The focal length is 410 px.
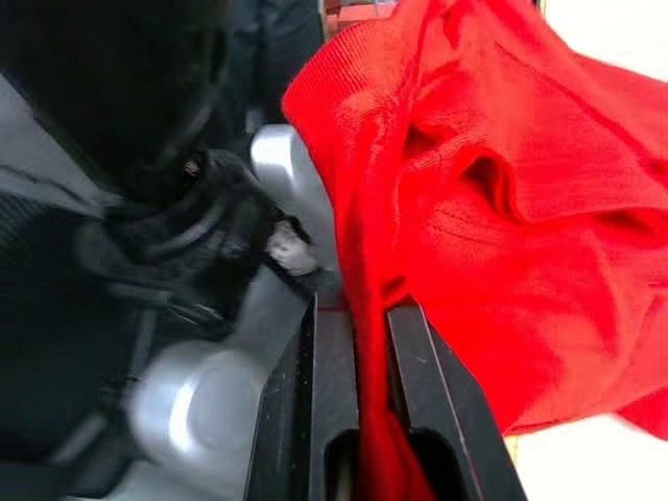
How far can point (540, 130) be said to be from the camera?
140 mm

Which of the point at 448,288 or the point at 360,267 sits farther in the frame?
the point at 448,288

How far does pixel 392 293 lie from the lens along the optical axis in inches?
3.00

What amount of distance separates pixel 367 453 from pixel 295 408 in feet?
0.041

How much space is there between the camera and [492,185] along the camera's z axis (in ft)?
0.393

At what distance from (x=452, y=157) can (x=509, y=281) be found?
0.127ft

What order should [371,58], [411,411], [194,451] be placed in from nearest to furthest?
[411,411] → [371,58] → [194,451]

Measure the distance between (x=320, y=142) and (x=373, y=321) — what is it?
0.040 m

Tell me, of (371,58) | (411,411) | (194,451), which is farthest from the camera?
(194,451)

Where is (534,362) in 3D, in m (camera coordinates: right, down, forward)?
(0.051, 0.029, 0.103)

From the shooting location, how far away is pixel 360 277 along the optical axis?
0.075 meters

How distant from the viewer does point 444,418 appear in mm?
60

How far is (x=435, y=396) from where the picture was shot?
6.3 cm

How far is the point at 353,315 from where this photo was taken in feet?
0.243

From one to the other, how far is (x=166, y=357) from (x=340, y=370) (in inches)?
9.48

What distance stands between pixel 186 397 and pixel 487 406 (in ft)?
0.807

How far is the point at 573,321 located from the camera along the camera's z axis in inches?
4.44

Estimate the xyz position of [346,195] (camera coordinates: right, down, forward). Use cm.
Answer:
(0.2, -1.0, 7.9)

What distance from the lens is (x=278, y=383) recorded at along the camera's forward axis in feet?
0.219

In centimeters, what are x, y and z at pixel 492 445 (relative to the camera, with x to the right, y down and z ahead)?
(2.3, 2.8, 5.9)

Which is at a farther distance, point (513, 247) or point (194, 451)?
point (194, 451)

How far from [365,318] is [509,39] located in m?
0.133

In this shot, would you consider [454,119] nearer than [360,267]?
No
